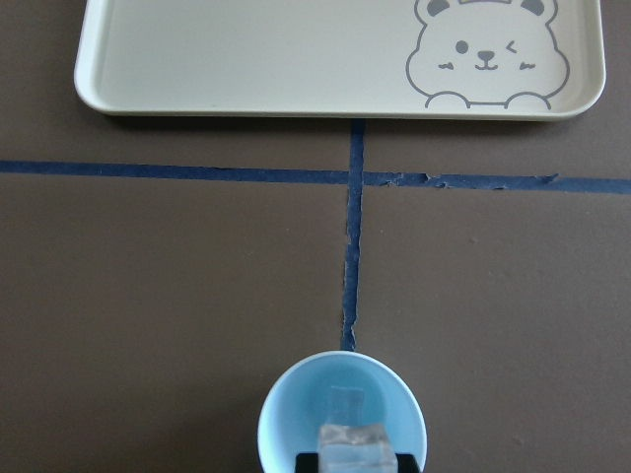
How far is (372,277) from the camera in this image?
0.304 meters

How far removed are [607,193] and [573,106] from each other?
0.064 meters

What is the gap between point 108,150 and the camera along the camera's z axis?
1.117 feet

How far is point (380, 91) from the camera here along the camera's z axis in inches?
12.93

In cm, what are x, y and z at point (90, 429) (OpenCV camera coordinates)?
(-15.0, 12.9, 30.1)

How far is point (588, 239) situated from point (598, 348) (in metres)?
0.069

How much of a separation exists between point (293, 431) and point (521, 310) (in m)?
0.160

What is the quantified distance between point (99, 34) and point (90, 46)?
1.3 centimetres

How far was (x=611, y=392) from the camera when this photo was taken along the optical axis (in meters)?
0.277

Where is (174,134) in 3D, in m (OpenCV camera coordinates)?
(-0.106, -0.075, 0.338)

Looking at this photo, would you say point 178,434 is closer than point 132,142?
Yes

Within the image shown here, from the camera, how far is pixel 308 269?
1.014ft

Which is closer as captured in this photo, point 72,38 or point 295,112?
point 295,112

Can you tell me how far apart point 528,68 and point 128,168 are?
0.297 metres

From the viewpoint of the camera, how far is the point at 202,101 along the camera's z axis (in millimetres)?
339

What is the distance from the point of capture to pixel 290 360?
0.980 ft

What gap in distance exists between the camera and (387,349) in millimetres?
295

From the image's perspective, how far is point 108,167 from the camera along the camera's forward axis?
338 mm

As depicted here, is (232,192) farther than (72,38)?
No

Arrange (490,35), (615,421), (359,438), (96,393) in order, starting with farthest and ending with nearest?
(490,35) > (96,393) > (615,421) > (359,438)

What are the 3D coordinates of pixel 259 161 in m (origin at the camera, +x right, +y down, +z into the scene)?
(-0.041, -0.053, 0.328)

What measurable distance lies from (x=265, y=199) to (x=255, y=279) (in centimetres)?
5.7

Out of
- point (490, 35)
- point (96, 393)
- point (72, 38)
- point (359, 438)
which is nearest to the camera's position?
point (359, 438)
